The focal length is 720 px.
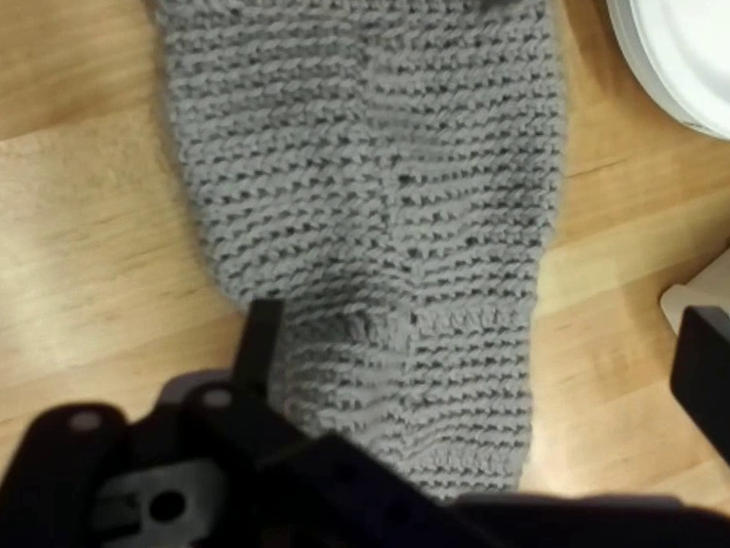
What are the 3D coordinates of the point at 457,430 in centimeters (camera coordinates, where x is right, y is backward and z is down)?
(3.6, -28.5, 6.1)

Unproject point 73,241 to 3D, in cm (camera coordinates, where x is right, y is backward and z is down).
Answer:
(-9.7, -23.6, -1.1)

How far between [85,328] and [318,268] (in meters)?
0.083

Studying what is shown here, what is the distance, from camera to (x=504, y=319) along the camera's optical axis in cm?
27.4

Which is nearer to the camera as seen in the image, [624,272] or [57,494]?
[57,494]

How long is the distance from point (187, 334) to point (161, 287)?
0.065 feet

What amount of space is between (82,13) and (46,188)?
0.186 ft

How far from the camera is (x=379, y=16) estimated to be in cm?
23.6

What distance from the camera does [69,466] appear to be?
0.315ft

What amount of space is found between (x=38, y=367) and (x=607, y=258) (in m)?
0.226

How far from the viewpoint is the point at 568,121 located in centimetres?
28.4

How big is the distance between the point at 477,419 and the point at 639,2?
0.164m

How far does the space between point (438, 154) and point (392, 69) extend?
1.36 inches

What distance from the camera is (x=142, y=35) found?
0.744 ft

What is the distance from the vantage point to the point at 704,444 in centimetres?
34.7

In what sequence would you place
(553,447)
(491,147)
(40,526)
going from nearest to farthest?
(40,526), (491,147), (553,447)

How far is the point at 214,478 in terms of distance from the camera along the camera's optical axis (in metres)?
0.111

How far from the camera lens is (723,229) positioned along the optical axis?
1.052 feet

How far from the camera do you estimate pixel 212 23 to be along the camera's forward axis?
22.3 cm

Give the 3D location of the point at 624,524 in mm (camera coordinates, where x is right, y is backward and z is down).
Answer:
(33, -92, 32)

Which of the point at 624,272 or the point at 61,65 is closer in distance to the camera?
the point at 61,65

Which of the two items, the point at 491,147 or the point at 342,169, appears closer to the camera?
the point at 342,169

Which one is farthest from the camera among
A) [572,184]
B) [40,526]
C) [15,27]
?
[572,184]
